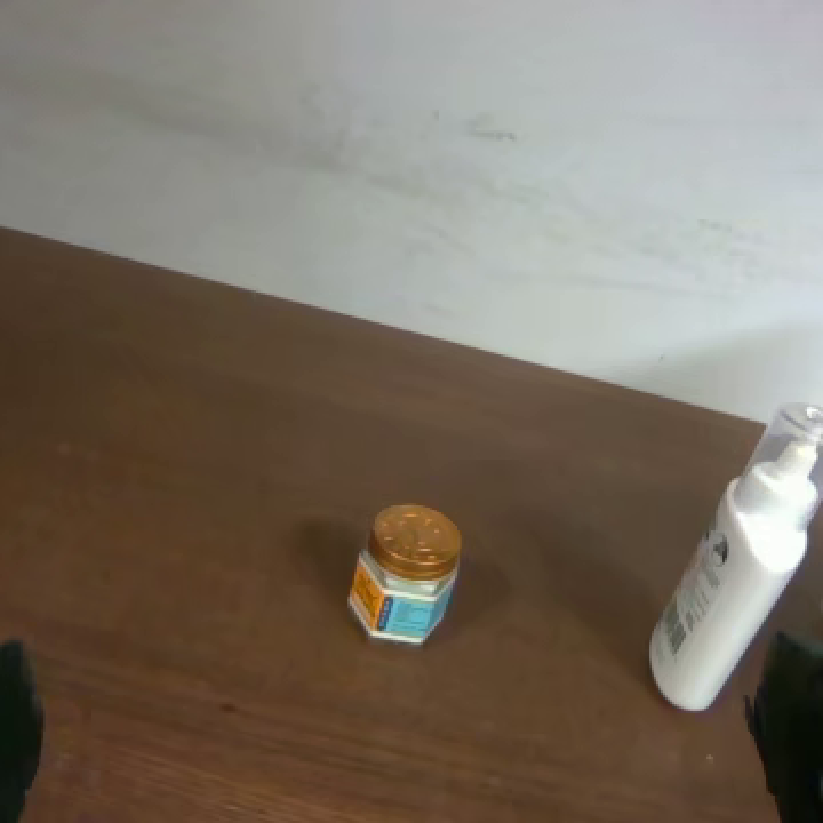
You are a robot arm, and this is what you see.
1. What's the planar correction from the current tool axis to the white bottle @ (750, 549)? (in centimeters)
right by 13.5 centimeters, down by 10.3 centimeters
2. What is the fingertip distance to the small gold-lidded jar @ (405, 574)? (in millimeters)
218 millimeters
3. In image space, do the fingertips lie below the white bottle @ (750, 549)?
yes
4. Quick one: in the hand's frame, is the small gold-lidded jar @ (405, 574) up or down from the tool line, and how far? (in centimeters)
down by 12.5 centimeters
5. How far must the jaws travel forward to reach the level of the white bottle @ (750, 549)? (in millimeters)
167 millimeters
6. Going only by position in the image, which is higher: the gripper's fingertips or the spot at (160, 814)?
the gripper's fingertips
